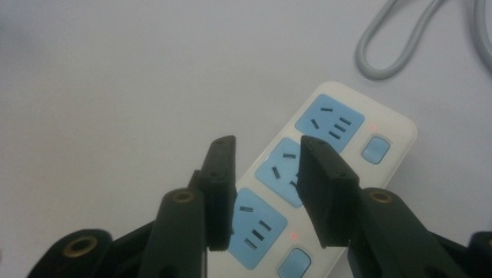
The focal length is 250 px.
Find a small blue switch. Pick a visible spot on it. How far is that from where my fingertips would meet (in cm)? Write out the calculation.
Where the fingertips would meet: at (265, 153), depth ≈ 11.2 cm
Small blue switch: at (376, 148), depth ≈ 15.3 cm
Forward = object depth − fingertip depth = 15.3 − 11.2 = 4.1 cm
Right of the fingertips ≈ 7.1 cm
Down from the fingertips ≈ 0.0 cm
Straight-line distance = √(forward² + right² + down²) = √(4.1² + 7.1² + 0.0²) = 8.2 cm
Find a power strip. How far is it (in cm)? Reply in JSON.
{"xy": [275, 250], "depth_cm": 13.6}
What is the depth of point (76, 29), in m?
0.28
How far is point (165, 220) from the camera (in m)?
0.06
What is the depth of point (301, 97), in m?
0.21
